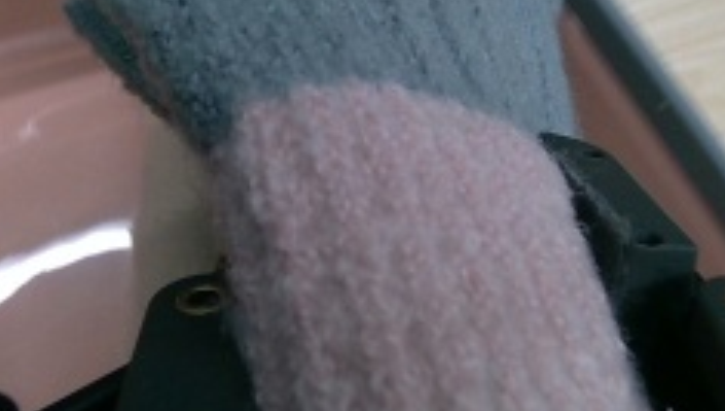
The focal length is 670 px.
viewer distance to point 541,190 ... 79 mm
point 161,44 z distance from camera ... 81 mm
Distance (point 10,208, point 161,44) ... 145 mm
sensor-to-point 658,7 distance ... 289 mm
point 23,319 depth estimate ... 191 mm
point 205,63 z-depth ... 80 mm
